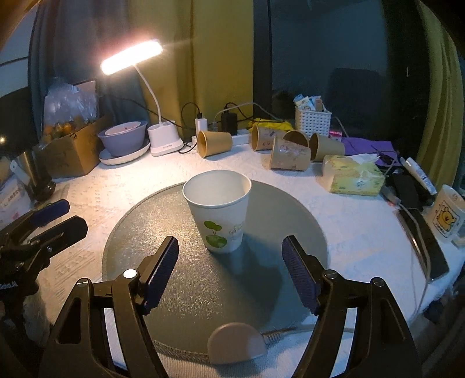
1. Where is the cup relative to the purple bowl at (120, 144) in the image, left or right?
Right.
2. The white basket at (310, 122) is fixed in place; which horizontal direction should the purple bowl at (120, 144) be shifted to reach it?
Right.
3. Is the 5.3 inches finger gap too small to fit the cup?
No.
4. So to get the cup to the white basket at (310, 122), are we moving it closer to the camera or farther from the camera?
Farther.
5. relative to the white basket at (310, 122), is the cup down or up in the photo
Down.
